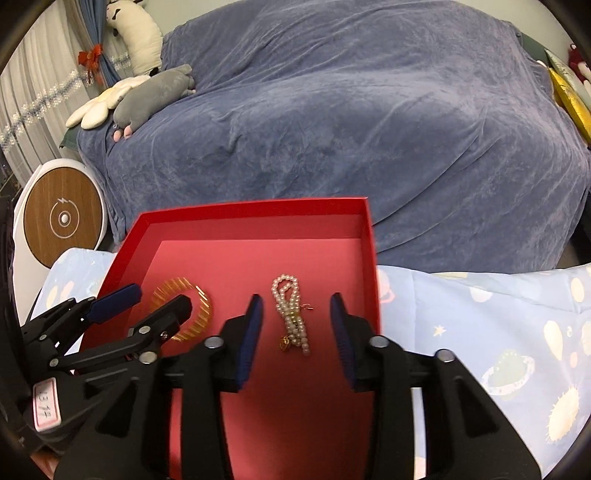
farther target (the surface at (352, 412), the surface at (398, 338)): surface at (398, 338)
farther target (the surface at (213, 215), the surface at (157, 401)): surface at (213, 215)
farther target (the surface at (260, 255), the surface at (307, 45)): surface at (307, 45)
the surface at (236, 257) observed depth (centimetres): 21.6
measured distance the surface at (398, 338) to the surface at (157, 401) (centimetres): 15.4
direct distance the surface at (260, 255)–the surface at (213, 215) (centimetres): 5.9
